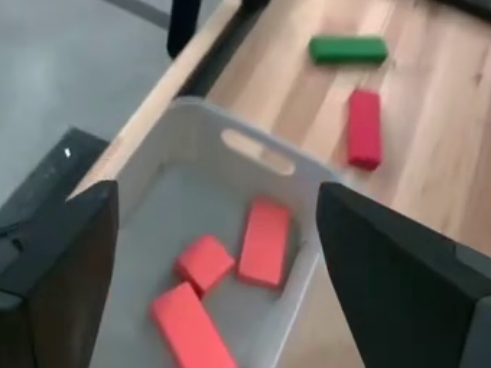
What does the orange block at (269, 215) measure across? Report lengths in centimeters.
3.0cm
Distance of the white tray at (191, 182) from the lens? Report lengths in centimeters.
37.6cm
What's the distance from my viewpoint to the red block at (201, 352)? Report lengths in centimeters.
28.4cm
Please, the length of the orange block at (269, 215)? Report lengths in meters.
0.063m
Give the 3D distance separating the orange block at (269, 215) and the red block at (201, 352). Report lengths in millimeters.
114mm
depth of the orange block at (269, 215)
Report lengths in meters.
0.355m
